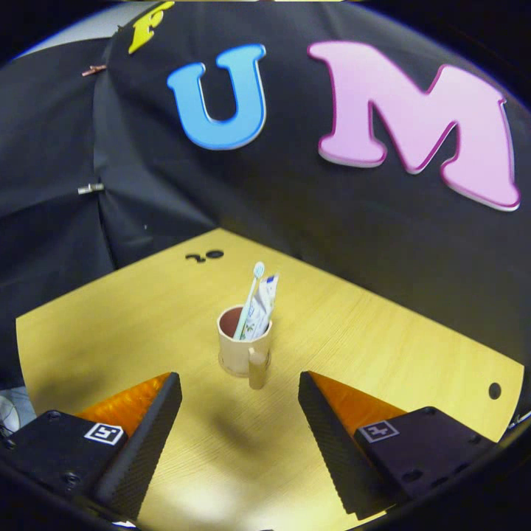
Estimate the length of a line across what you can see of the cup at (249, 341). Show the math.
Actual span: about 6.8 cm
Endpoints: (219, 341), (271, 341)
Span in the image = 271 - 219 = 52 px
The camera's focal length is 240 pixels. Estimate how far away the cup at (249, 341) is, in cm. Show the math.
Distance from the camera = focal length * actual span / span in the image = 240 * 6.8 / 52 = 31.4 cm
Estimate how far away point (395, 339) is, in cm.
37.3
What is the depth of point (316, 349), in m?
0.380
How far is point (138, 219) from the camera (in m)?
0.895
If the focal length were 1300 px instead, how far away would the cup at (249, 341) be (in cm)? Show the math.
Distance from the camera = focal length * actual span / span in the image = 1300 * 6.8 / 52 = 170.0 cm
